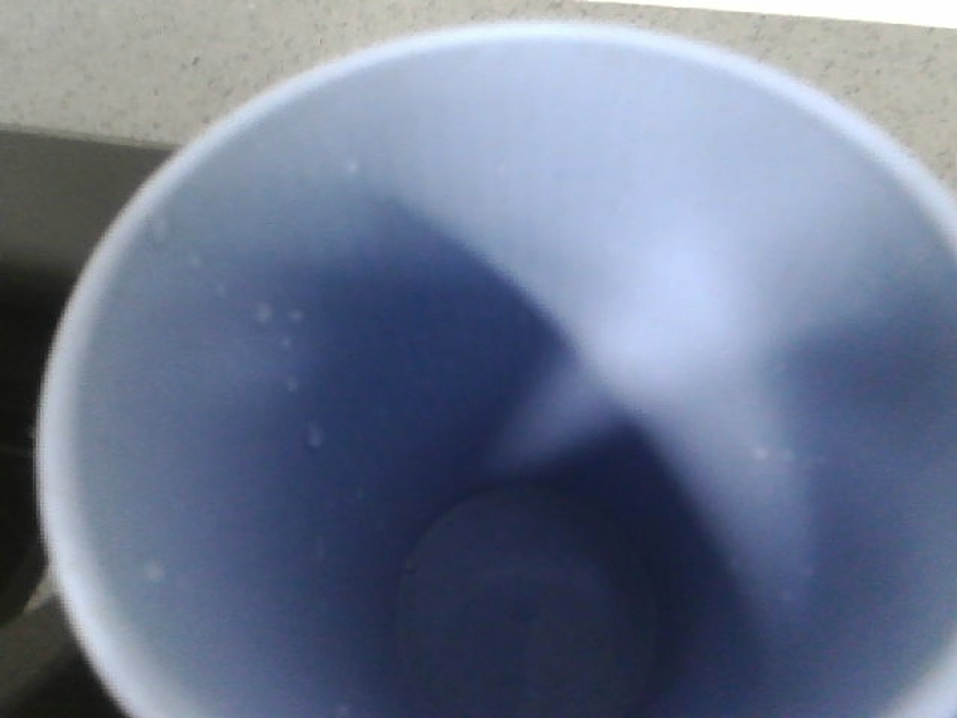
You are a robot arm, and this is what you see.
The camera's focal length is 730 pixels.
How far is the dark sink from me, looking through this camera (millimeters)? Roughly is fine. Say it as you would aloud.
Two hundred twenty-five millimetres
